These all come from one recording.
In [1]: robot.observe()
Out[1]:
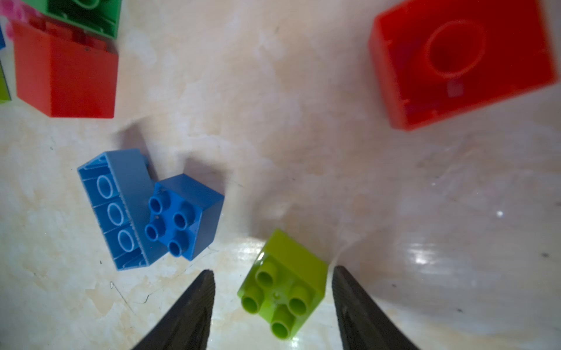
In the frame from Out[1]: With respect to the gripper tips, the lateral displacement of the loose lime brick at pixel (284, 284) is 0.004 m to the right.
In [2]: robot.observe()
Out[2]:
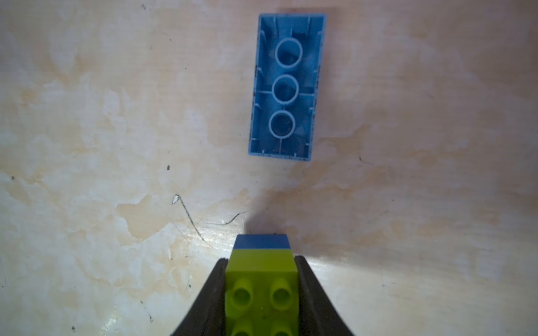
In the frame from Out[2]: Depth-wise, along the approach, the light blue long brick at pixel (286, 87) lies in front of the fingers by 0.040 m.
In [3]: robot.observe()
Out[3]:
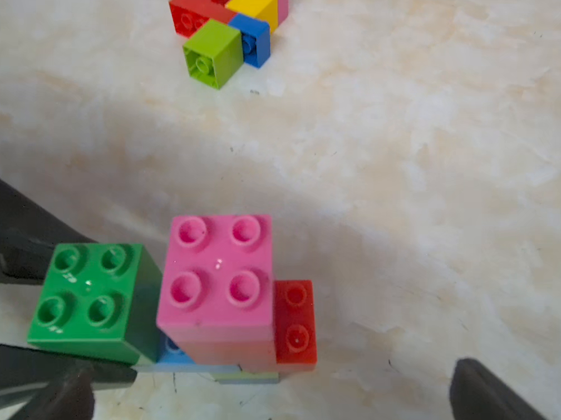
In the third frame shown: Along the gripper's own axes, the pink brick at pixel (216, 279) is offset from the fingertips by 0.017 m to the left, 0.013 m up and 0.022 m forward.
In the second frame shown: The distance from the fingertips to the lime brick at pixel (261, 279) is 0.017 m.
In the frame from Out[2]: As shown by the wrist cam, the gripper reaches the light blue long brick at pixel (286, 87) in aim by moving up.
